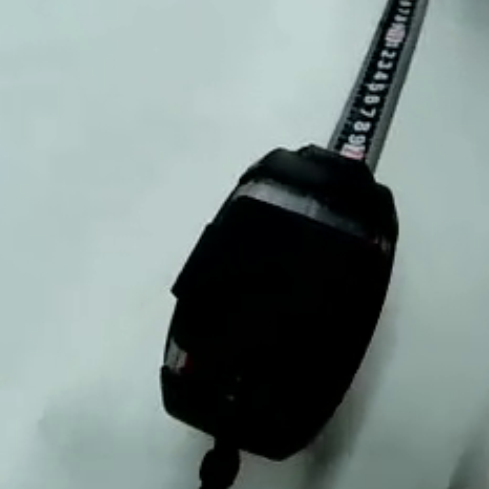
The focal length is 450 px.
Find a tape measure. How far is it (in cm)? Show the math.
Location: (282, 299)
Edge pixels: (189, 258), (367, 348)
Size in pixels = √((367 − 189)² + (348 − 258)²) = 199 px
Physical size ≈ 4.3 cm
Depth = focal length × physical size ÷ size in pixels = 450 × 4.3 ÷ 199 = 9.7 cm
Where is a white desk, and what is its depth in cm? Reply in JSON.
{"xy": [28, 110], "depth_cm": 21.9}
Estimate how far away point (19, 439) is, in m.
0.134
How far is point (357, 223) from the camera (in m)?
0.093
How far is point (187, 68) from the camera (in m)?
0.239
